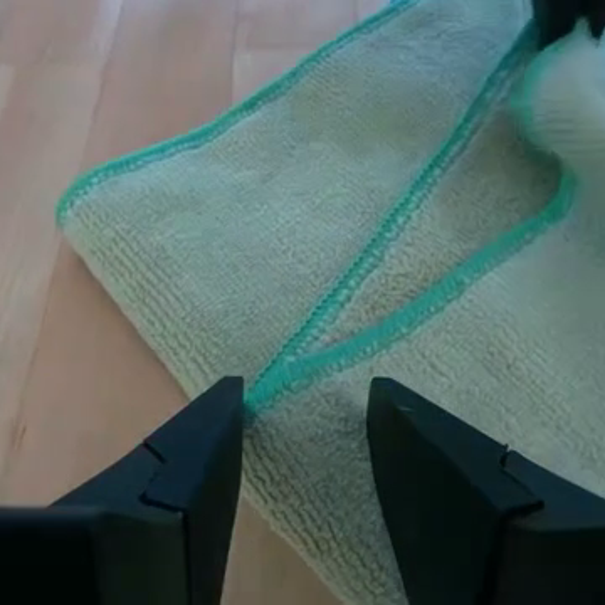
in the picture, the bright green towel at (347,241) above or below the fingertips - Above.
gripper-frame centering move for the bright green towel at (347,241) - Right: 1cm; up: 2cm.
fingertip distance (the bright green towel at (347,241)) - 6cm.
